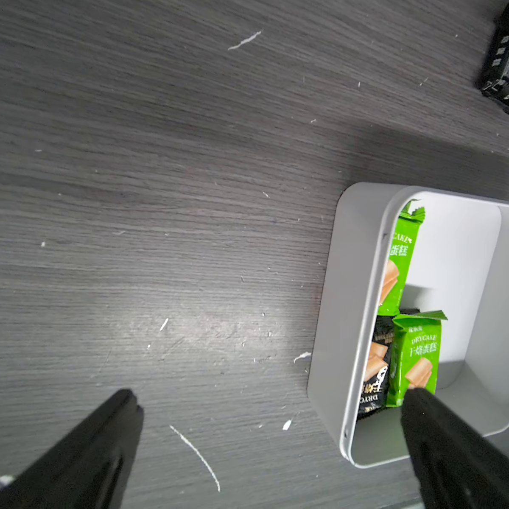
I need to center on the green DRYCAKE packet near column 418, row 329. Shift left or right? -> right
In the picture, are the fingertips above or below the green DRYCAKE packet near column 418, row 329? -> below
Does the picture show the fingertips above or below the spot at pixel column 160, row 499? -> above
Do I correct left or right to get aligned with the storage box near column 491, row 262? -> right
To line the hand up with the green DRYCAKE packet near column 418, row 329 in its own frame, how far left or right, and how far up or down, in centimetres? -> 12.3 cm to the right, then 6.6 cm down
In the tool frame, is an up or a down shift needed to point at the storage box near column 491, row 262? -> down
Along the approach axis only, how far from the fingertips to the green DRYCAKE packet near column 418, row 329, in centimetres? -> 11.0 cm
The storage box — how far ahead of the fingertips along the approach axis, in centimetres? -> 17.8 cm
